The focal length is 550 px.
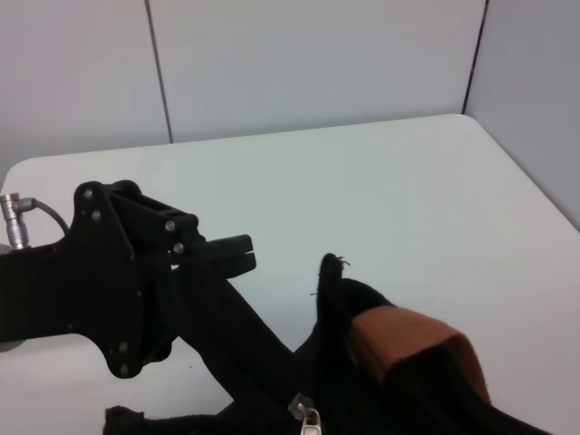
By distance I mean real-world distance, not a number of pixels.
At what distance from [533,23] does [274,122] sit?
325mm

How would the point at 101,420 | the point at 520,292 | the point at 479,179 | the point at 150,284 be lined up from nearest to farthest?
the point at 150,284
the point at 101,420
the point at 520,292
the point at 479,179

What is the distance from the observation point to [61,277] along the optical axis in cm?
23.2

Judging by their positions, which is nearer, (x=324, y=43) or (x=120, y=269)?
(x=120, y=269)

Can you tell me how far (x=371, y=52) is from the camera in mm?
696

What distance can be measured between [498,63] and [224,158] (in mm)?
358

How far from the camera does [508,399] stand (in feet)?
1.40

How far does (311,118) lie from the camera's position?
73.4cm

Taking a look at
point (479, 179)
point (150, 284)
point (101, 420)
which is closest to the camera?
point (150, 284)

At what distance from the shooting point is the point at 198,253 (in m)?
0.21

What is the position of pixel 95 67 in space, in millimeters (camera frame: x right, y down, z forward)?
(-232, -175, 641)

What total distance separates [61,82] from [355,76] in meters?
0.36

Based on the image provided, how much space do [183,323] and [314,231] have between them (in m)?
0.37

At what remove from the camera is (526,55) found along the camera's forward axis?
0.62 metres

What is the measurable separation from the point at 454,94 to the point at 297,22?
0.800 ft

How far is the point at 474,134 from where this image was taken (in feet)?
2.41

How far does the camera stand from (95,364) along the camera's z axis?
17.78 inches

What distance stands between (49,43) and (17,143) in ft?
0.46

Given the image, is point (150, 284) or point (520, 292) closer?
point (150, 284)

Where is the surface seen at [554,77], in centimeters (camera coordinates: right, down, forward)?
(27.3, -15.0, 58.6)

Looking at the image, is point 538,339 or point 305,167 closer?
point 538,339

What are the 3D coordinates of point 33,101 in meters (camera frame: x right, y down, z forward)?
(-0.308, -0.139, 0.652)

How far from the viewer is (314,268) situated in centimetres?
53.5
